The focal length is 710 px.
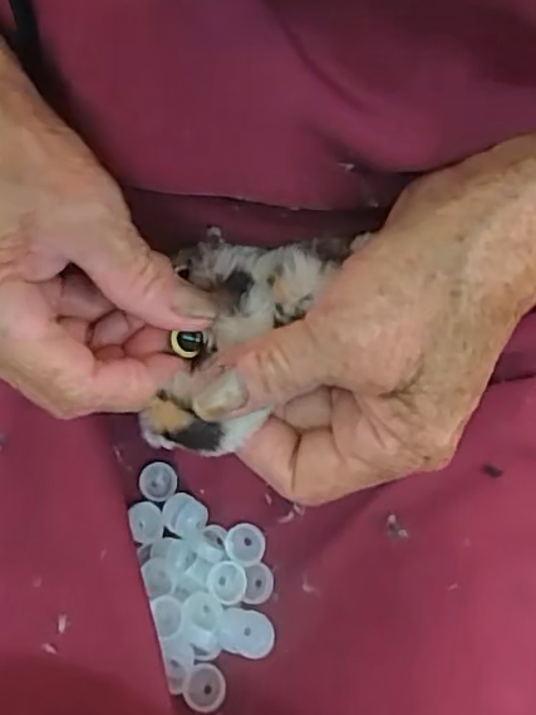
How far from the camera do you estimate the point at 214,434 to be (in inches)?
9.13

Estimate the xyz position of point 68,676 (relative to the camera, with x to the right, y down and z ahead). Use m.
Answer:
(-0.076, 0.117, 0.276)

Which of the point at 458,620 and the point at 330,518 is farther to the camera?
the point at 330,518

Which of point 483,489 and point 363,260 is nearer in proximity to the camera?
point 363,260

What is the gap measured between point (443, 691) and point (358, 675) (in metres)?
0.03

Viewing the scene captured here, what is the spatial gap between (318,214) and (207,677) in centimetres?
19.1

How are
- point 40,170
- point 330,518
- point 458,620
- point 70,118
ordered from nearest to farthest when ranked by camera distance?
point 40,170 → point 70,118 → point 458,620 → point 330,518

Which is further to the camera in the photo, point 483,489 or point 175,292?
point 483,489

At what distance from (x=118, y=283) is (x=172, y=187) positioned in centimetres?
3.6

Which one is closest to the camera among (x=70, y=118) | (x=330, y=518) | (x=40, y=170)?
(x=40, y=170)

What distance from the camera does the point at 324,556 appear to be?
0.985ft

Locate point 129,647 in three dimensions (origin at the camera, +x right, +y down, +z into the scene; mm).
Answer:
(-53, 106, 276)

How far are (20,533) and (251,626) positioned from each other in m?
0.10

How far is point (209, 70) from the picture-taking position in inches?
7.21

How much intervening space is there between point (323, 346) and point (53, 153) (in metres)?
0.10

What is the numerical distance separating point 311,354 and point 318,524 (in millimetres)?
116

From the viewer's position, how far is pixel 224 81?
0.18m

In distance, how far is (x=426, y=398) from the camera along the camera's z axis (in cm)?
21.2

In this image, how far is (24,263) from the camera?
20.8cm

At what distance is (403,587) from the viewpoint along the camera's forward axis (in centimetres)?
28.2

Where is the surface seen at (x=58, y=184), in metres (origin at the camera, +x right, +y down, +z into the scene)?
(-0.065, -0.054, 0.208)

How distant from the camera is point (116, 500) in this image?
286mm

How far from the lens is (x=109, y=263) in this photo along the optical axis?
223 mm
